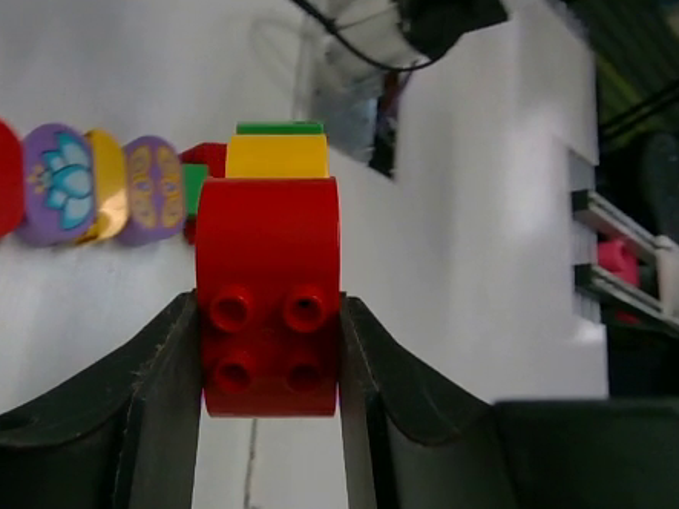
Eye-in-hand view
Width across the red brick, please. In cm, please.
3.2 centimetres

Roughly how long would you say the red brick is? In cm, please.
5.6 centimetres

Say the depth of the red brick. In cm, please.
13.4 centimetres

